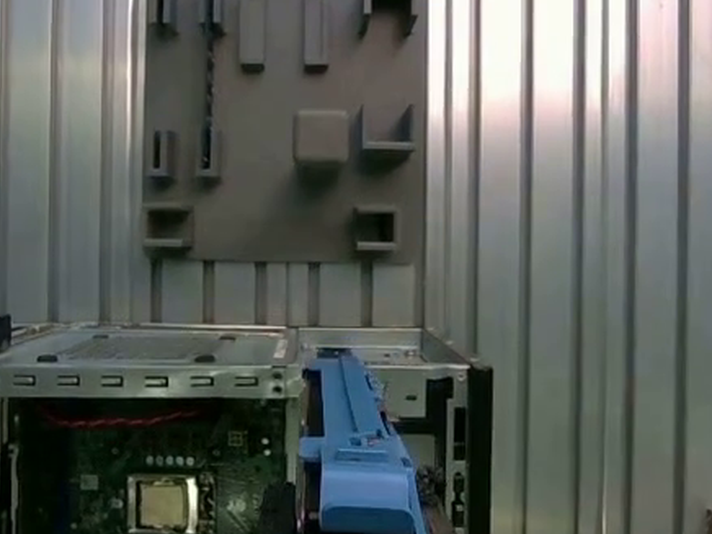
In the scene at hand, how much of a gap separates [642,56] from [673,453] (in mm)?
302

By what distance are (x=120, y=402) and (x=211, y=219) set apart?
185mm

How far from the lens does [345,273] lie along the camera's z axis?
488 millimetres

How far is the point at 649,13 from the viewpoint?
0.500 meters

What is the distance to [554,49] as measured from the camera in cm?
49.6

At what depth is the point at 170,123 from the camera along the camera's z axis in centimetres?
47.1

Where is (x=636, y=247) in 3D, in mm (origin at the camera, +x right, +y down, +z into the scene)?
(210, -15, 502)

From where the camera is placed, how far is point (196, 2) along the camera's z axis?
1.536 feet

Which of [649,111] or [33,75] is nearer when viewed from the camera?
[33,75]

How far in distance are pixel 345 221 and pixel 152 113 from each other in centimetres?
16.4

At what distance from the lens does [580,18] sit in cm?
49.7

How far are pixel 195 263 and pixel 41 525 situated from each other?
20.7 cm

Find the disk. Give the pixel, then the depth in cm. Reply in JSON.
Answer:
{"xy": [353, 466], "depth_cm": 13.5}

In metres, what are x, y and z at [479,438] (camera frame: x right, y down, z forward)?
(0.060, 0.084, 0.325)

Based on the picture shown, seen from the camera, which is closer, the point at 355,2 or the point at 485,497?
the point at 485,497

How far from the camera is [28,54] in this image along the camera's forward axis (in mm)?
470

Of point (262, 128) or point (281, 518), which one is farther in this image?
point (262, 128)

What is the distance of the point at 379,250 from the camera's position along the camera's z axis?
0.485m
